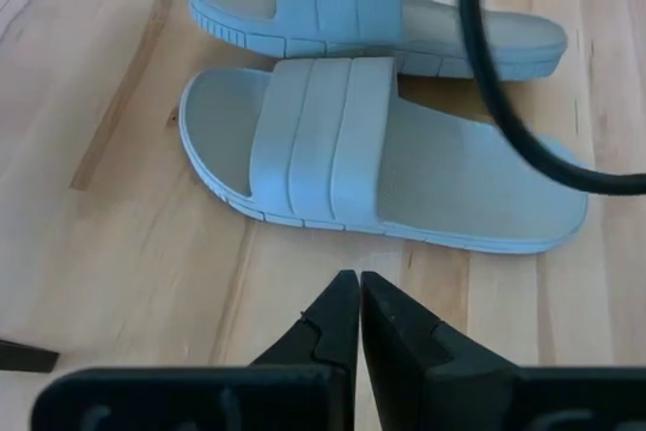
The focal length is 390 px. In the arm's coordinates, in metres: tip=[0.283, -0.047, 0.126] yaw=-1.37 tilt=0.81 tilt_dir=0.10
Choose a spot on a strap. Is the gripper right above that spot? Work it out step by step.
Strap: pixel (322, 125)
Going straight down, the gripper lands at: (317, 351)
Gap right in the image ≈ -0.004 m
Gap up in the image ≈ 0.109 m
Image right, in the arm's axes = (cos(yaw), sin(yaw)) = (cos(-1.37), sin(-1.37)) = (0.199, -0.980)
Image up, in the arm's axes = (-sin(yaw), cos(yaw)) = (0.980, 0.199)
Move = gap right × image right + gap up × image up = -0.004 × (0.199, -0.980) + 0.109 × (0.980, 0.199) = (0.106, 0.026) m
Goal = tip + move = (0.283, -0.047) + (0.106, 0.026) = (0.389, -0.021) m
Distance to move = √(0.106² + 0.026²) = 0.109 m
Lined up (within 0.02 m)? 0.109 ≥ 0.02, so no
